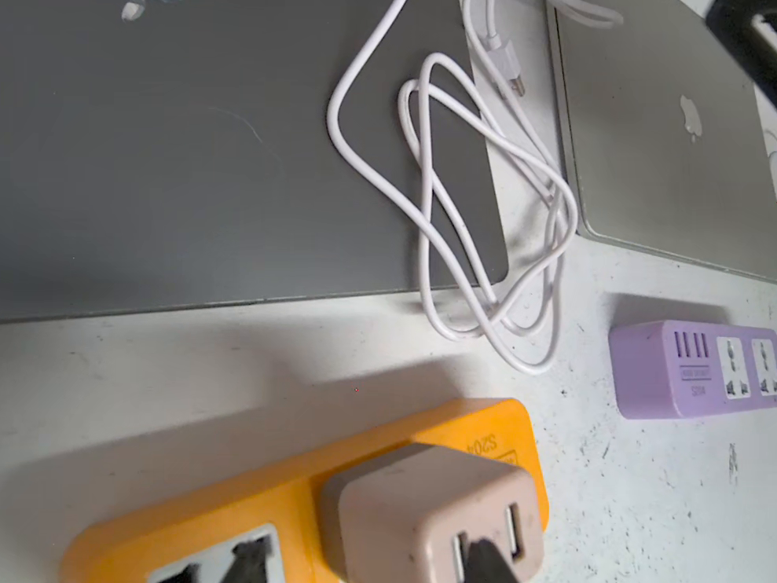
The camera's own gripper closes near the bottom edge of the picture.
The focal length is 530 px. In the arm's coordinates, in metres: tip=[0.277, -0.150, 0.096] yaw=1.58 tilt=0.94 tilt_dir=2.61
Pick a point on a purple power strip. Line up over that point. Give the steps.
Purple power strip: pixel (687, 369)
Going straight down, the gripper lands at: (248, 529)
Error right in the picture ≈ 0.247 m
Error up in the picture ≈ 0.054 m
Picture right, in the arm's axes = (cos(yaw), sin(yaw)) = (cos(1.58), sin(1.58)) = (-0.009, 1.000)
Picture up, in the arm's axes = (-sin(yaw), cos(yaw)) = (-1.000, -0.009)
Move = error right × picture right + error up × picture up = 0.247 × (-0.009, 1.000) + 0.054 × (-1.000, -0.009) = (-0.056, 0.247) m
Target = tip + move = (0.277, -0.150) + (-0.056, 0.247) = (0.221, 0.097) m
Distance to move = √((-0.056)² + 0.247²) = 0.253 m
Lined up before moving (within 0.02 m)? 0.253 ≥ 0.02, so no
